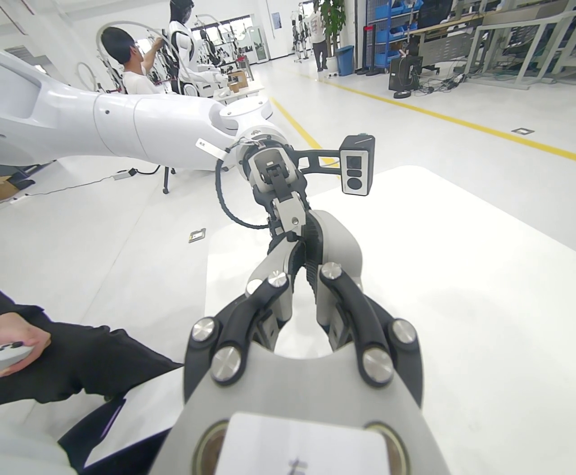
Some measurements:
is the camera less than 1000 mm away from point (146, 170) no
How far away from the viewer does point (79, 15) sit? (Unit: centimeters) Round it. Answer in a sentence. The camera sees point (79, 15) at a depth of 398 cm.
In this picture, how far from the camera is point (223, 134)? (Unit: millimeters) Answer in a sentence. The distance from the camera to point (223, 134) is 264 mm.
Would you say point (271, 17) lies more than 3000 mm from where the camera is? yes
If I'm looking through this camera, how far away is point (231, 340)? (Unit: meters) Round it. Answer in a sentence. Point (231, 340) has a depth from the camera of 0.06 m.
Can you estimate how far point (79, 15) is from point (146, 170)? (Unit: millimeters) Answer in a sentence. The 3D distance between point (146, 170) and point (79, 15) comes to 4379 mm.
